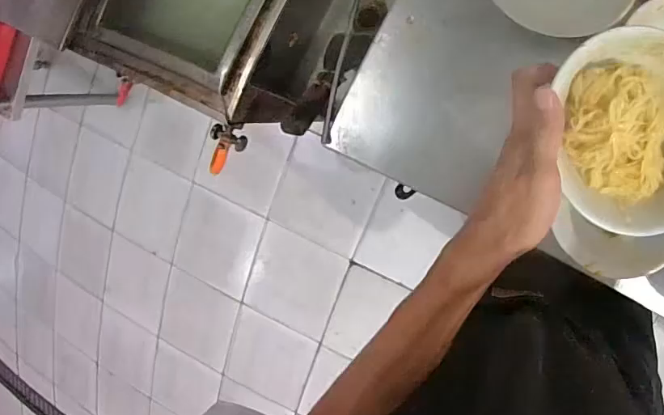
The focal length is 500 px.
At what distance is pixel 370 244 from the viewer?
1.453m

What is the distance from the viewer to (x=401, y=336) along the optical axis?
333 mm

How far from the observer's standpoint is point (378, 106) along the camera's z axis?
21.33 inches

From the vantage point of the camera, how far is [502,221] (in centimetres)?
30.5

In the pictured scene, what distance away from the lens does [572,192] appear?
1.039ft

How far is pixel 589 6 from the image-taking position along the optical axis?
1.452ft
